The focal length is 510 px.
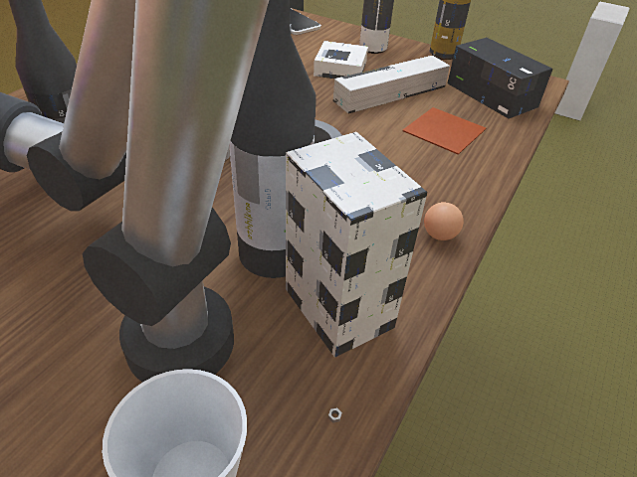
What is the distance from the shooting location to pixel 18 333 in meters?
0.47

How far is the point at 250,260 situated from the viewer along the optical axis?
52.2 centimetres

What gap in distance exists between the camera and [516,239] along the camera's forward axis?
1.67 meters

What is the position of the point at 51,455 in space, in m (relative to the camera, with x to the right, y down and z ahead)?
(-0.202, 0.165, 0.388)

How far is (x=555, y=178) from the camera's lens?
1.94 m

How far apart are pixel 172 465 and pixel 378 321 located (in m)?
0.20

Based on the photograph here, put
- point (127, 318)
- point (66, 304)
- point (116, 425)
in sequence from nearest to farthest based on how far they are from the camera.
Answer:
point (116, 425) → point (127, 318) → point (66, 304)

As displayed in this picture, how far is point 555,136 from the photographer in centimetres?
216.0

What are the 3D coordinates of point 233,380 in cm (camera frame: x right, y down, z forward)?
(-7.3, 12.2, 44.1)

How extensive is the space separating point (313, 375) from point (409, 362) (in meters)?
0.09

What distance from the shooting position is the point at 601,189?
1899 millimetres

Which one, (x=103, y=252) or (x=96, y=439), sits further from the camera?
(x=96, y=439)

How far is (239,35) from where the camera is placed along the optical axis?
0.22 m

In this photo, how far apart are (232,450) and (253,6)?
0.975 feet

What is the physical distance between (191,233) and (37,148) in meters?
0.24

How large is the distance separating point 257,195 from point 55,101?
0.28 metres

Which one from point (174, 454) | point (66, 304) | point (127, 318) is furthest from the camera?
point (66, 304)

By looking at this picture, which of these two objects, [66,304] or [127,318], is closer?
[127,318]

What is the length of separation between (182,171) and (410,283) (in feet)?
1.04

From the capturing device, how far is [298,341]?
1.554 feet

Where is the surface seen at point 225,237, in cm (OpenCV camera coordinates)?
(-7.1, -0.1, 39.1)

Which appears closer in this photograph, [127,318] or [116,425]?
[116,425]

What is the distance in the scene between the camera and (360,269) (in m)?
0.39
